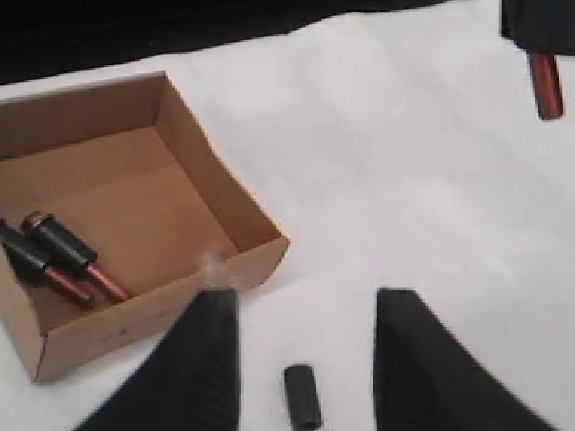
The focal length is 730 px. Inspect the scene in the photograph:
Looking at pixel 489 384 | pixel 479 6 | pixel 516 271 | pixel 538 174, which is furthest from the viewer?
pixel 479 6

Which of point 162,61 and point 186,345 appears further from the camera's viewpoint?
point 162,61

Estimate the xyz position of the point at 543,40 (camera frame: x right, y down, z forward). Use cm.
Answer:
(7.8, -5.3, 22.0)

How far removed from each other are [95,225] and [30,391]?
107 mm

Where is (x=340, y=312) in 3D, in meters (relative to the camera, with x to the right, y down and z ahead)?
(0.034, 0.062, 0.475)

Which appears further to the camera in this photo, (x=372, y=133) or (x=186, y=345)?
(x=372, y=133)

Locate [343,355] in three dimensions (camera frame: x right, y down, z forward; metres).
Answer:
(0.035, 0.085, 0.457)

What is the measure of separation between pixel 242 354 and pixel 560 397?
0.716 ft

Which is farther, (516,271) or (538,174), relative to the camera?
(538,174)

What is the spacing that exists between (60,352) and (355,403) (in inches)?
6.82

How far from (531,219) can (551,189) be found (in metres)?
0.05

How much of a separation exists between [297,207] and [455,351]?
421mm

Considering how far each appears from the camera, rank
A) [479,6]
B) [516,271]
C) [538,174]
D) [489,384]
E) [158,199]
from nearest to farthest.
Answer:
[489,384] < [158,199] < [516,271] < [538,174] < [479,6]

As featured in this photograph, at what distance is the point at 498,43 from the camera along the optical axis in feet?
2.44

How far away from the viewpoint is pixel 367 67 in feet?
2.09

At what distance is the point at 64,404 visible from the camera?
382mm

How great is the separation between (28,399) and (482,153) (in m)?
0.41

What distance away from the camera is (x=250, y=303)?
45.5 centimetres

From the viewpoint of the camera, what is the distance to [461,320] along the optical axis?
0.51 metres

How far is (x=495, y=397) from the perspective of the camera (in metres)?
0.09

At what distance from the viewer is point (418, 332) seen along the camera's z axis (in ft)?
0.33

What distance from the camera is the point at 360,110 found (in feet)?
1.98

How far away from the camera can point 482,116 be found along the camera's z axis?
2.160ft
